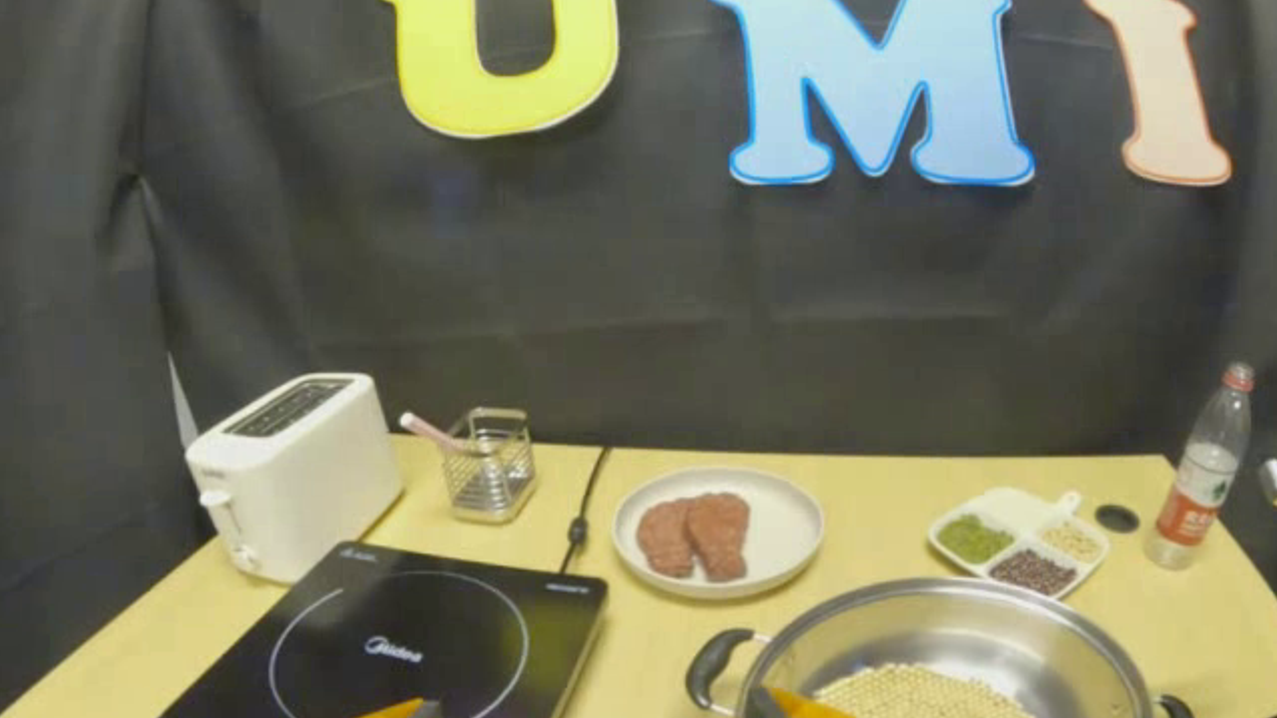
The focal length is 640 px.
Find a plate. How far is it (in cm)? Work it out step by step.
Location: (782, 540)
Opposite edges: (612, 533), (822, 533)
Apparent size = 822 - 612 = 210 px
Physical size ~ 22.1 cm
Distance from the camera = focal length * physical size / apparent size = 640 * 22.1 / 210 = 67.4 cm
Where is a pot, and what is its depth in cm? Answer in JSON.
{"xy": [987, 630], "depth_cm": 40.9}
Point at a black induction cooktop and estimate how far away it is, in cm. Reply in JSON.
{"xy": [399, 626], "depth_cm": 47.8}
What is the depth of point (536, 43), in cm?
68.8
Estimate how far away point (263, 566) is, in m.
0.589
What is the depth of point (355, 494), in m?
0.680
